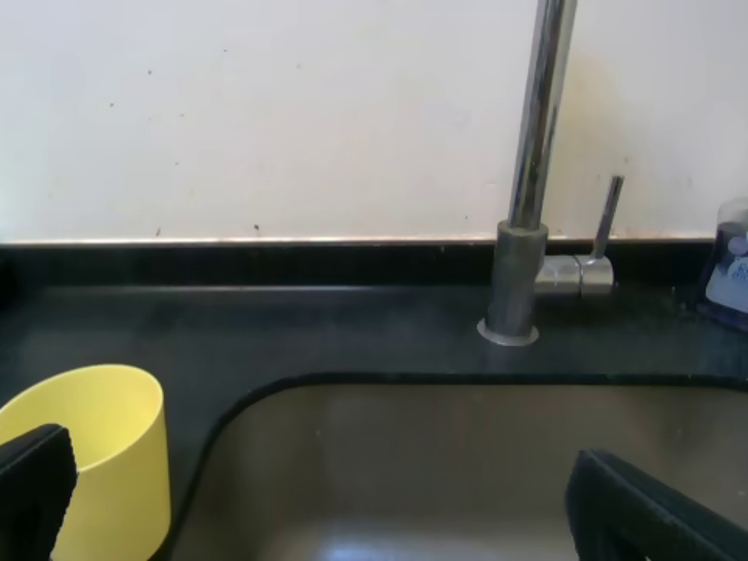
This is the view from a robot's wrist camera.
If the hand keeps moving straight where it points, how far until the fingertips are level with the faucet?
(a) 41.7 cm (b) 29.0 cm
(b)
How much lateral travel brings the tool tip in line with the yellow cup near [102, 399]?
(a) left: 12.0 cm (b) right: 12.0 cm
(a)
Need to know: does aligning with the faucet require a leftward move of the jaws?
(a) Yes (b) No
(b)
Determine the axial distance between the fingertips and the yellow cup near [102, 399].
(a) 4.3 cm (b) 13.9 cm (c) 25.0 cm (d) 7.7 cm
(b)
